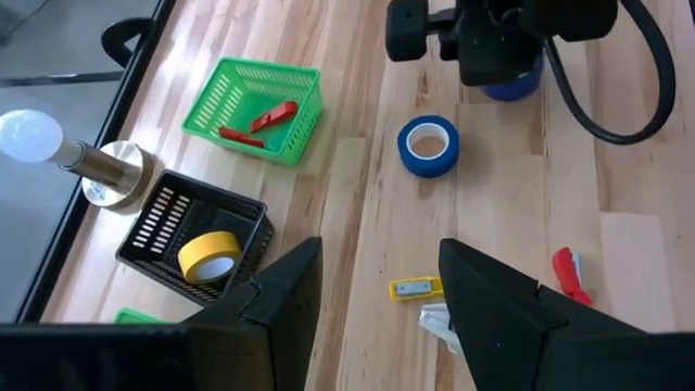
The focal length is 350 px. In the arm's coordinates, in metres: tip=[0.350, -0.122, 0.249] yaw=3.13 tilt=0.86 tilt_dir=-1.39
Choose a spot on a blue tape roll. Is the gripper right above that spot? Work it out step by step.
Blue tape roll: at (428, 125)
Where the gripper would land: (420, 342)
Offset right in the picture: about 0.031 m
Offset up in the picture: about 0.208 m
Picture right, in the arm's axes = (cos(yaw), sin(yaw)) = (cos(3.13), sin(3.13)) = (-1.000, 0.012)
Picture up, in the arm's axes = (-sin(yaw), cos(yaw)) = (-0.012, -1.000)
Move = offset right * picture right + offset up * picture up = 0.031 * (-1.000, 0.012) + 0.208 * (-0.012, -1.000) = (-0.033, -0.208) m
Target = tip + move = (0.350, -0.122) + (-0.033, -0.208) = (0.317, -0.330) m
Distance to move = sqrt((-0.033)^2 + (-0.208)^2) = 0.211 m
Lined up (within 0.02 m)? 0.211 >= 0.02, so no
